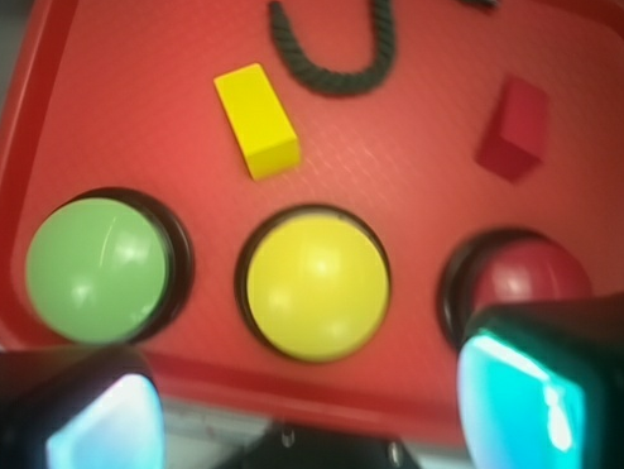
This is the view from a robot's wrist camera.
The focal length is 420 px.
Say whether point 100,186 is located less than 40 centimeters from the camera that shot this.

Yes

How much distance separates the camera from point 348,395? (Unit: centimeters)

About 23.5 centimeters

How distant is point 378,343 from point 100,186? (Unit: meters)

About 0.181 meters

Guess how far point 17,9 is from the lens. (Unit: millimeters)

About 235 millimeters

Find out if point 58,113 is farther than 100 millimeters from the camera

Yes

